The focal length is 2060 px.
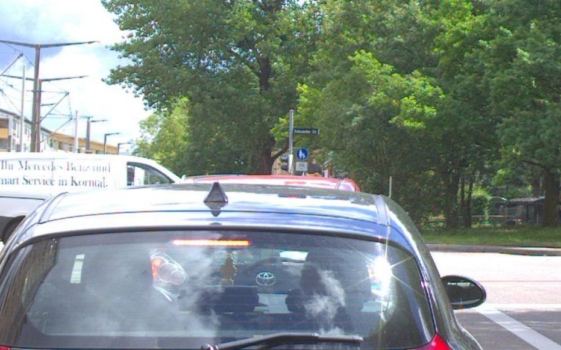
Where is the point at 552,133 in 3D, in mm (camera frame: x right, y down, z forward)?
(7666, -1156, 57958)

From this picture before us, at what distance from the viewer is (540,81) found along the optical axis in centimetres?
5839

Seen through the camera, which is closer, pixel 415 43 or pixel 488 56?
pixel 488 56

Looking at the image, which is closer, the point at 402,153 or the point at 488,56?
the point at 488,56

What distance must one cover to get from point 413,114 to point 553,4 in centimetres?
1147

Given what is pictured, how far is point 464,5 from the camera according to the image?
6615cm

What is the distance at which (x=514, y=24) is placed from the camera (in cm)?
6487

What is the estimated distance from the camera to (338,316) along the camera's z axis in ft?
19.3

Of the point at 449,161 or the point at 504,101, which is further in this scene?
the point at 449,161

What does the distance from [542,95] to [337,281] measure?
55211mm

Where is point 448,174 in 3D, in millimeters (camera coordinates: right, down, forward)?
(5803, -19, 71324)

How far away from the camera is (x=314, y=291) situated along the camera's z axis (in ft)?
22.2

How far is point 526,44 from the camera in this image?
6206 centimetres

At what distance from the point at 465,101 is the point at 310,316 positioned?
5800cm

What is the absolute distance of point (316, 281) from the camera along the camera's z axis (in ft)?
21.5

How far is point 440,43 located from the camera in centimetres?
6719

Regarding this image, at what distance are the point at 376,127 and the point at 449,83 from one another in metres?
3.47

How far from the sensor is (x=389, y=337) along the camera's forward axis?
5.82 m

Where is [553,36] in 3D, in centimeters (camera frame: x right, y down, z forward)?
(749, -379, 5650)

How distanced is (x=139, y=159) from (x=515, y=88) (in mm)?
26350

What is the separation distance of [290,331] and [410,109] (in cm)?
6292
